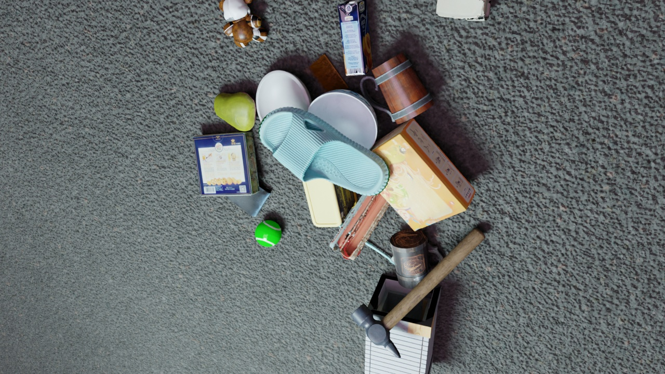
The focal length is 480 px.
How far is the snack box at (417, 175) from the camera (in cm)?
94.7
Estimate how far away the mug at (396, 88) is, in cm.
90.4
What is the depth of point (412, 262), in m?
1.011
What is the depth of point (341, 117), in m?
0.908
